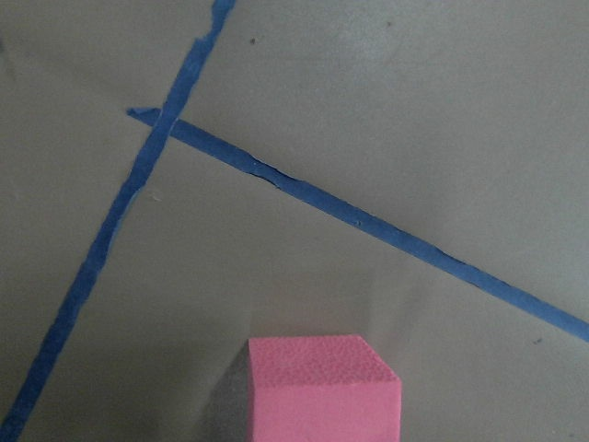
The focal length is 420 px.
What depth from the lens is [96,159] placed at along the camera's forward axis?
0.711 feet

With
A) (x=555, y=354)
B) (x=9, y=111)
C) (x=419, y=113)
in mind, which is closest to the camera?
(x=9, y=111)

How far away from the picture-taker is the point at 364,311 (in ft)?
0.802

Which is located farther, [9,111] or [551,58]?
[551,58]

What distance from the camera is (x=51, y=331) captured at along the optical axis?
21.6 centimetres

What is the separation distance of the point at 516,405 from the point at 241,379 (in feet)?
0.569

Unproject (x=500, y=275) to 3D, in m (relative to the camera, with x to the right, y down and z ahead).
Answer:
(0.125, 0.034, 0.259)

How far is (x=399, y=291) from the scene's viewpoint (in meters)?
0.248

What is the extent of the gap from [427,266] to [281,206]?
94mm

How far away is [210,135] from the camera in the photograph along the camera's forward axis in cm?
22.6

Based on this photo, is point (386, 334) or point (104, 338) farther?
point (386, 334)

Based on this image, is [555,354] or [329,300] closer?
[329,300]

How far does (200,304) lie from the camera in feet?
0.748

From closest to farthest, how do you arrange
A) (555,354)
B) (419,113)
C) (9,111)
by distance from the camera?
(9,111)
(419,113)
(555,354)

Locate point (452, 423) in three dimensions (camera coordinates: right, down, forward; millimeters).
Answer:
(96, 124, 257)

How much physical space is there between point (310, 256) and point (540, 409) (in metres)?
0.180

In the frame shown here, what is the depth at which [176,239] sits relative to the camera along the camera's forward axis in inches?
8.84

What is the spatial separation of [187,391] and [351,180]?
0.146 m

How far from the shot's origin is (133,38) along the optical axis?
8.57 inches

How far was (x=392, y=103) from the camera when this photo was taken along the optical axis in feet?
0.796

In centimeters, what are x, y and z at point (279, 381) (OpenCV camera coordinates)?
(-0.7, 6.9, 18.1)

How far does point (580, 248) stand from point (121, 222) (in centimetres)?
27.5

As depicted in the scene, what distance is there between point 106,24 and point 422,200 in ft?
0.639
